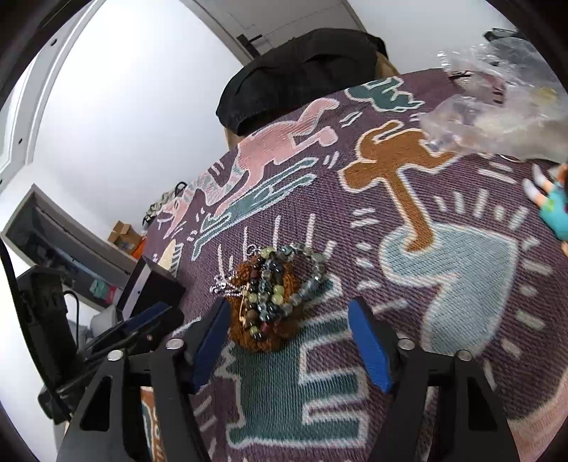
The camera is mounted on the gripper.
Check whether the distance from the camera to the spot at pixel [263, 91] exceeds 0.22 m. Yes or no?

Yes

